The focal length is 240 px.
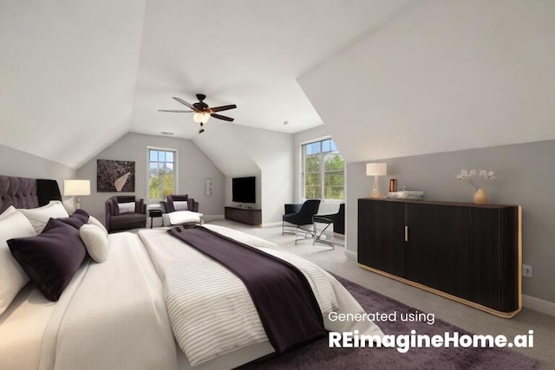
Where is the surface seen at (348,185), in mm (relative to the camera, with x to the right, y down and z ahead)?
(1210, 0, 4152)

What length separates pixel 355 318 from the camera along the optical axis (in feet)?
6.13

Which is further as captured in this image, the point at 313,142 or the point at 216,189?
the point at 216,189

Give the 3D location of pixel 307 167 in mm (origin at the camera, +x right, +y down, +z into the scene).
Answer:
(865, -501, 7012)

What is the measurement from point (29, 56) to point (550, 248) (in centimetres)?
457

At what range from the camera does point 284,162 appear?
23.4 feet

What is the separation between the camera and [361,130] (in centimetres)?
351

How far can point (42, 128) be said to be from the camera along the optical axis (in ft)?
9.14

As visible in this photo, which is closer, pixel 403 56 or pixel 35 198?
pixel 403 56

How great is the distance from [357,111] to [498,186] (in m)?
1.76

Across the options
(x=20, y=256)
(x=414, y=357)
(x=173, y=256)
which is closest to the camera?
(x=20, y=256)

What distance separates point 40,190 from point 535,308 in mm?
5609

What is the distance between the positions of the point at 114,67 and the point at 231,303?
9.54 ft

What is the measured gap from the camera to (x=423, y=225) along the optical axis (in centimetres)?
280

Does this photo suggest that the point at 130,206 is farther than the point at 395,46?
Yes

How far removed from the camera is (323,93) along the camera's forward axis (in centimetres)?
339

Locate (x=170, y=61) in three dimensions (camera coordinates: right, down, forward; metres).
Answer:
(-1.38, -1.60, 3.14)

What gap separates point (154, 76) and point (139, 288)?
321 centimetres

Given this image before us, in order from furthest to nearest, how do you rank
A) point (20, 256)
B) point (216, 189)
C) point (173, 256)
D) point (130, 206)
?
point (216, 189) > point (130, 206) > point (173, 256) > point (20, 256)

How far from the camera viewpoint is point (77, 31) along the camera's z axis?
6.16 feet

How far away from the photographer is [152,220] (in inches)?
266

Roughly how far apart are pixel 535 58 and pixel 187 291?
120 inches

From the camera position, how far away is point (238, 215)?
25.1 feet
